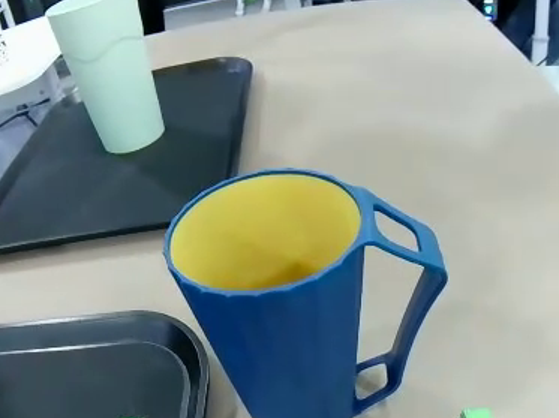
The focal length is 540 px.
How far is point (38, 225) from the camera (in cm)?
43.4
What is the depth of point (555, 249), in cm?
33.5
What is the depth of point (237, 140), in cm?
46.8
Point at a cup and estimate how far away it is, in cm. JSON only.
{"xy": [264, 250], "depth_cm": 25.2}
